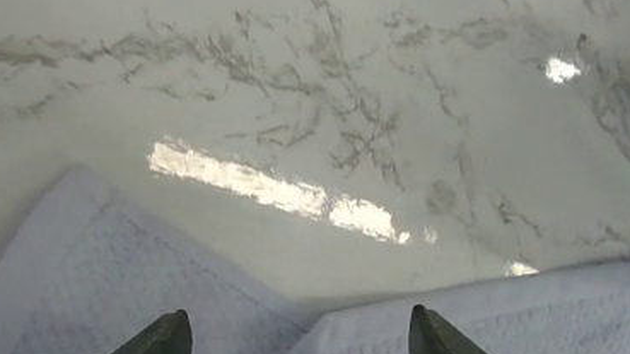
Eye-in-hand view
The lateral offset of the towel at (622, 337) from the gripper fingertips is 5.4 in right.
In this image, the depth of the towel at (622, 337) is roughly 11.2 in.
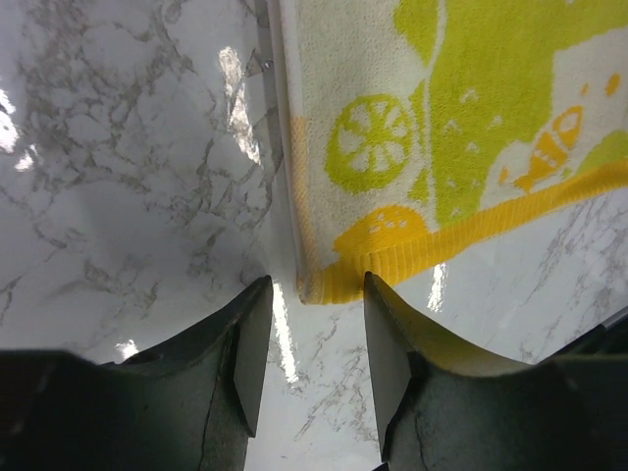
The lateral offset of the cream-yellow towel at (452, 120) from the gripper fingertips is 2.2 in right.
In this image, the depth of the cream-yellow towel is roughly 6.0 in.
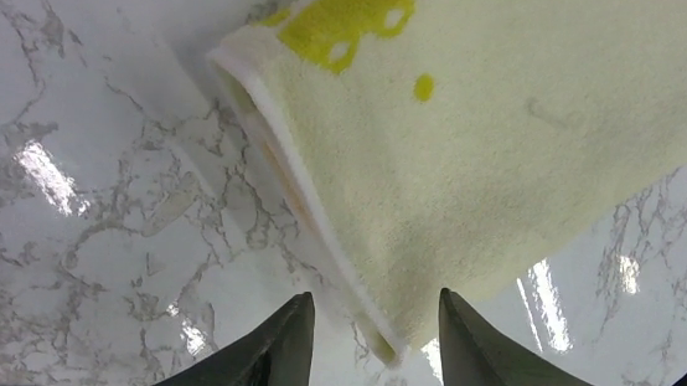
The lateral offset of the cream-yellow towel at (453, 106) from the gripper fingertips is 1.1 in right.
In this image, the depth of the cream-yellow towel is roughly 6.9 in.
